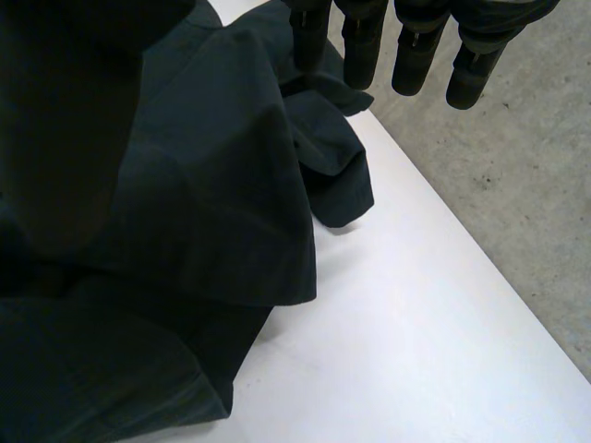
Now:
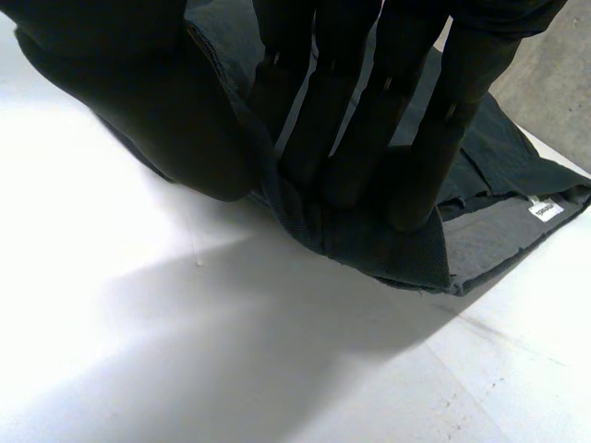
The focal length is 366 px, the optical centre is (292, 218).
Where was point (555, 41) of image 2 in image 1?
[436, 79]
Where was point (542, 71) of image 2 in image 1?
[423, 103]
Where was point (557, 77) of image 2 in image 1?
[433, 111]
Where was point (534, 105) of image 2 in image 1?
[413, 131]
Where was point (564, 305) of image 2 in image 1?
[347, 320]
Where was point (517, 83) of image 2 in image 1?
[404, 108]
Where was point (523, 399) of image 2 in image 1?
[270, 397]
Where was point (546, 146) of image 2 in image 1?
[415, 169]
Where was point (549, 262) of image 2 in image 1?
[353, 283]
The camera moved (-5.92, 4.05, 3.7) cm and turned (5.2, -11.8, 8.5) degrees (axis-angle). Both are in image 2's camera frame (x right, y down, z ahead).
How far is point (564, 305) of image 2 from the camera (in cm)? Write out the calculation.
Same point in image 1: (347, 320)
Lens distortion: small
With the camera's turn undone = (347, 320) rotated by (-5.2, 11.8, -8.5) degrees = (449, 348)
Disparity in x = 449 - 564 = -115 px
Pixels from centre = 449 - 292 = 157 px
Depth = (focal length * move right - pixels from centre * move ahead) / disparity = (366 * (-5.92) - 157 * 3.7) / (-115) = (-2166.72 - 580.9) / (-115) = -2747.62 / (-115) = 23.9 cm
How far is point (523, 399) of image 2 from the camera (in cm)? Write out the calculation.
Same point in image 1: (270, 397)
Lens distortion: small
With the camera's turn undone = (270, 397) rotated by (-5.2, 11.8, -8.5) degrees = (378, 439)
Disparity in x = 378 - 523 = -145 px
Pixels from centre = 378 - 292 = 86 px
Depth = (focal length * move right - pixels from centre * move ahead) / disparity = (366 * (-5.92) - 86 * 3.7) / (-145) = (-2166.72 - 318.2) / (-145) = -2484.92 / (-145) = 17.1 cm
